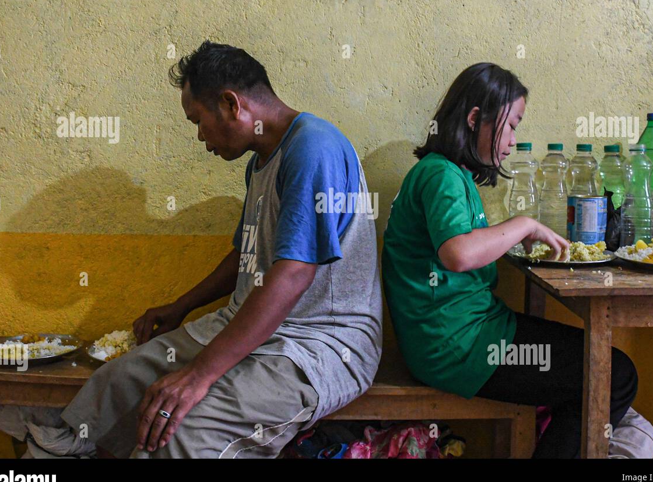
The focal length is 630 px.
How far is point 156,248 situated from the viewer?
2.48 m

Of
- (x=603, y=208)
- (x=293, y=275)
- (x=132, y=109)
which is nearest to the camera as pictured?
(x=293, y=275)

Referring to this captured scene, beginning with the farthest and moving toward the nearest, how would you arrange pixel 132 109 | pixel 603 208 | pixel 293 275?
pixel 132 109 > pixel 603 208 > pixel 293 275

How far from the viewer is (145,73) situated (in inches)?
95.0

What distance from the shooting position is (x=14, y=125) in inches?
97.3

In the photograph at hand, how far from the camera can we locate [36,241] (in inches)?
98.5

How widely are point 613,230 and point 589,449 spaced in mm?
815

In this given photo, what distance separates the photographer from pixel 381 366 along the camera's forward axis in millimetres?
2129

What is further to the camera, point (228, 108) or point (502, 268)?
point (502, 268)

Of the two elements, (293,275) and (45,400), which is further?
(45,400)

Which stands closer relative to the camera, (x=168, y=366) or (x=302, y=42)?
(x=168, y=366)

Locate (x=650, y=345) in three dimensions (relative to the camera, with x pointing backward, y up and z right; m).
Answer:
(-2.48, -0.41, 1.28)

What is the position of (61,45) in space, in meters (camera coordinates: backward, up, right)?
(-2.43, 0.74, -1.00)

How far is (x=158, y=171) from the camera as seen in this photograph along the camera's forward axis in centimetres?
245

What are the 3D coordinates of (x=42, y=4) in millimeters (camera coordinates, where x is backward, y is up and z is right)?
(-2419, 891, -1071)

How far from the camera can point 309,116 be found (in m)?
1.89

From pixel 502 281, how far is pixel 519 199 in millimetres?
326

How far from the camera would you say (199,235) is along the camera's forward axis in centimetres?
247

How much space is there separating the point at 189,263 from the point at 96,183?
471 mm

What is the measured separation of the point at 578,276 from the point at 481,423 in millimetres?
935

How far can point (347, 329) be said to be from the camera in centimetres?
184

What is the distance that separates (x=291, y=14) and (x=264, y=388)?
141 cm

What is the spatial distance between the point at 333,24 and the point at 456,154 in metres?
0.78
